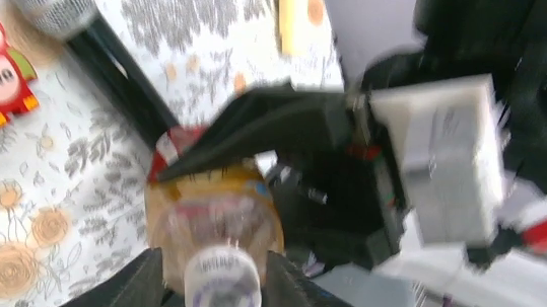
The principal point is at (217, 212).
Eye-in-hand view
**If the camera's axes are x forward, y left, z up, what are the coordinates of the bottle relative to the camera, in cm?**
(18.0, 0.2, -0.4)

